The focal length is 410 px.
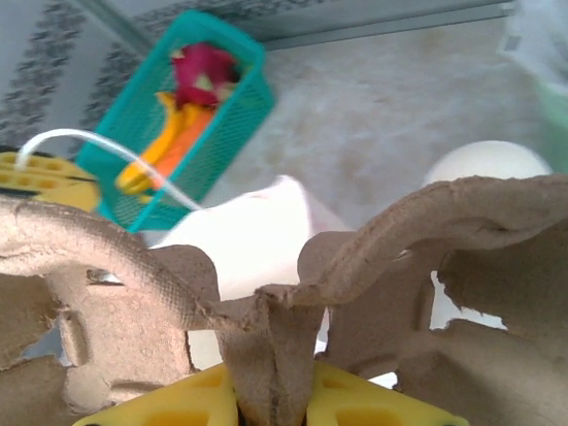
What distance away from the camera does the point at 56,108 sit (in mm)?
748

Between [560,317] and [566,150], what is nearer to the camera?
[560,317]

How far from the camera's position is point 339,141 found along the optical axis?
23.03 inches

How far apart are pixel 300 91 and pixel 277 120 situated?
5.8 cm

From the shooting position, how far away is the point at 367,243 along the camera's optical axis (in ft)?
0.22

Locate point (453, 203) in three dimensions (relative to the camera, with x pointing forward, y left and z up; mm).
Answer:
(73, -30, 2)

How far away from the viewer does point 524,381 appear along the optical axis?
0.357 feet

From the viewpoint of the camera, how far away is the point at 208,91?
2.099ft

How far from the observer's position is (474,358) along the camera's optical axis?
0.12 m

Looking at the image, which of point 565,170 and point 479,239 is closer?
point 479,239

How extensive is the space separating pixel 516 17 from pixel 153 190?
580mm

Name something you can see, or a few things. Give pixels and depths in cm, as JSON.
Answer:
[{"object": "brown pulp cup tray", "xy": [436, 255], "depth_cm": 10.5}]

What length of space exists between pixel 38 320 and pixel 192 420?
6.7 cm

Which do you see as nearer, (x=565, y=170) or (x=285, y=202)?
(x=285, y=202)

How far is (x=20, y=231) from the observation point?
0.07m

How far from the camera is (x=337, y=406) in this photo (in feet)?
0.23

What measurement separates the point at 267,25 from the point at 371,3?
19.5cm

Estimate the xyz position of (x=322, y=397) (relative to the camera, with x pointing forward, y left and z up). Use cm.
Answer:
(7.1, -0.7, -3.3)
